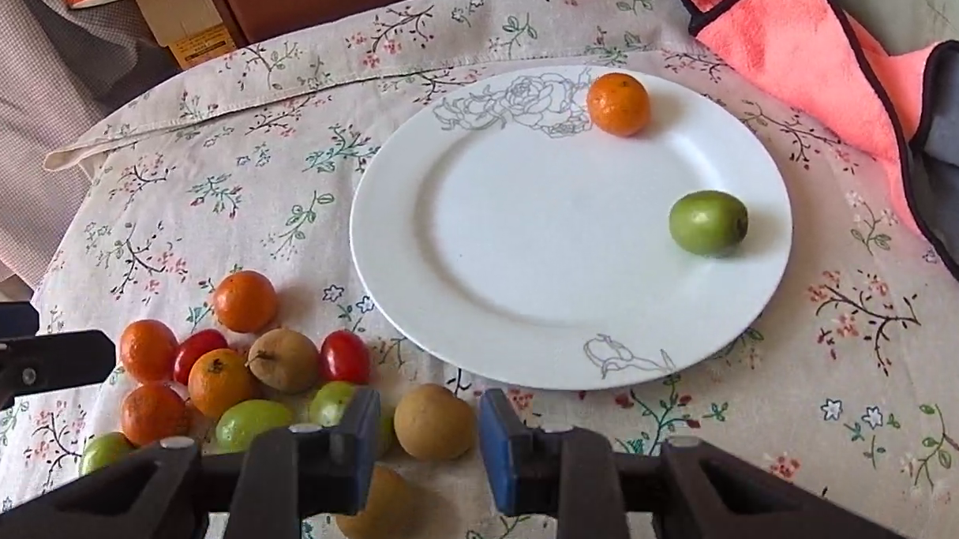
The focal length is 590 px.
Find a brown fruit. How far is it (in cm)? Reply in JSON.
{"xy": [434, 422], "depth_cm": 19.7}
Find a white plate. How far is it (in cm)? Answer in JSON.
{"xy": [425, 286], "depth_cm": 24.8}
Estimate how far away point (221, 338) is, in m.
0.26
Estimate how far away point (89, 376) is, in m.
0.19
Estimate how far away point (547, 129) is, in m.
0.31
